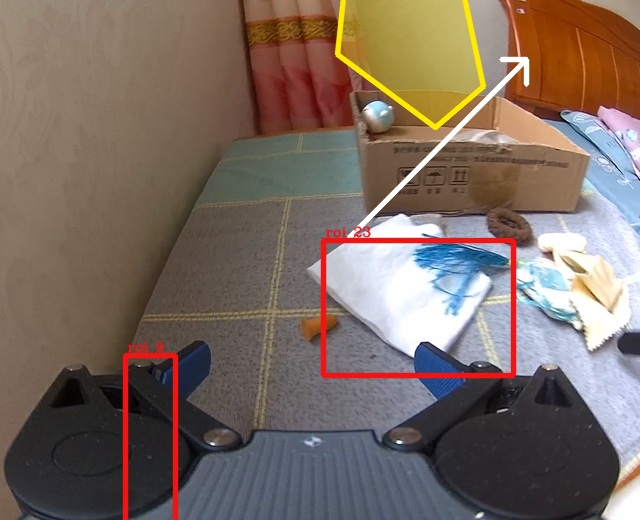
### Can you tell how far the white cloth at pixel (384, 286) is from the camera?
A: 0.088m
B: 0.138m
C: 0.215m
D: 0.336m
C

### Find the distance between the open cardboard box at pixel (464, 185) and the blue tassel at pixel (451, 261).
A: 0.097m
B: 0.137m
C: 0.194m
A

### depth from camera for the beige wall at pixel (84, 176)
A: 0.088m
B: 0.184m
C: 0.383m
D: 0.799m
B

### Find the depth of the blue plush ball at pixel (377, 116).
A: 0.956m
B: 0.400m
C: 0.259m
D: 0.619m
B

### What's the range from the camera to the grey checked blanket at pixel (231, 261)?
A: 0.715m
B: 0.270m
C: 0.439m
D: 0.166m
B

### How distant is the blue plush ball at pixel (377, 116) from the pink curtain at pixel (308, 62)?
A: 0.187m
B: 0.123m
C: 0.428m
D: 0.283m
C

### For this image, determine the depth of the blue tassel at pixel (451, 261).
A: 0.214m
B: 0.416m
A

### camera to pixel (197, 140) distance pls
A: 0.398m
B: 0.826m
A

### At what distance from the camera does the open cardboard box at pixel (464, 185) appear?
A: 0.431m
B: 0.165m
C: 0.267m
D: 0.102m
C

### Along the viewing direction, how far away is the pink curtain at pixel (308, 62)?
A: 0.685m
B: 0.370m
A

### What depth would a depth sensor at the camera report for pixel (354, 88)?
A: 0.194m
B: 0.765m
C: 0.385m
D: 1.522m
B

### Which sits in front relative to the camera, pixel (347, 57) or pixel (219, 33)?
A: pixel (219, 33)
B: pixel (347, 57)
A

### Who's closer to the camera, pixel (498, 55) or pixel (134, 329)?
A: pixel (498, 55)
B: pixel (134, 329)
B

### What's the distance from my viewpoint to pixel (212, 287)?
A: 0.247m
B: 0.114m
A

